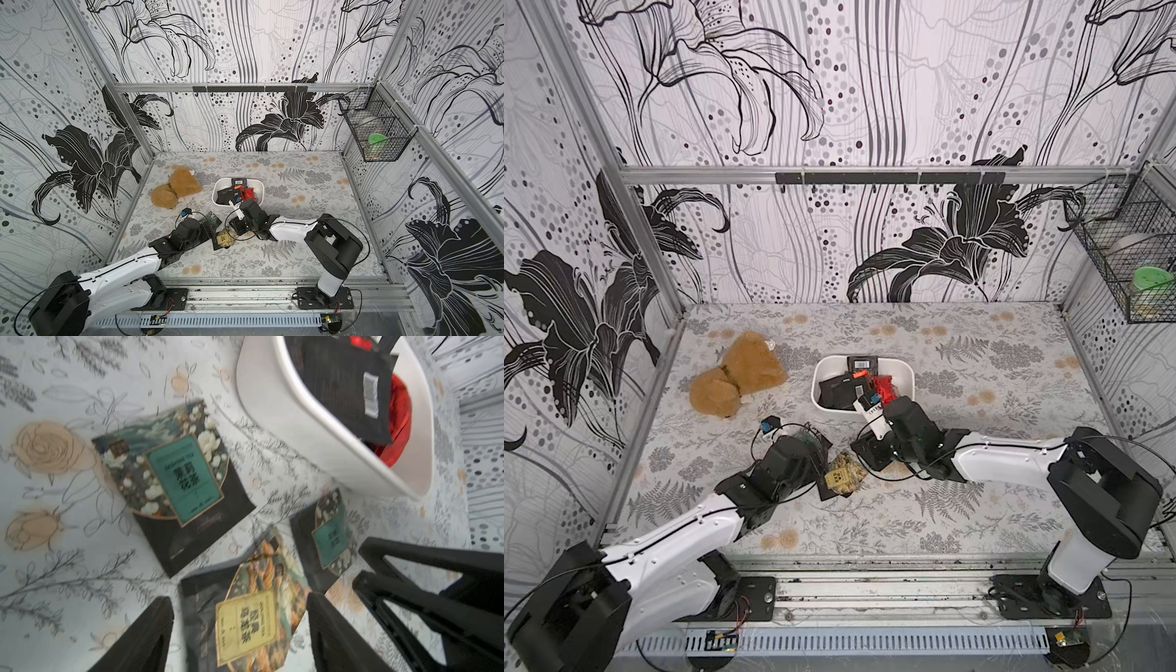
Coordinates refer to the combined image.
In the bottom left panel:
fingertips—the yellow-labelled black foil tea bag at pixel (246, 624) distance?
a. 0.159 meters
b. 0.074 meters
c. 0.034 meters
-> b
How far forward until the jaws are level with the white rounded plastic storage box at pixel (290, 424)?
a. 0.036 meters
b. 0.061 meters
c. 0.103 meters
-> c
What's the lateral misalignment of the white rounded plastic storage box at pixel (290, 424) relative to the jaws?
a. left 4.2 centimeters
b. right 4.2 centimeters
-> b
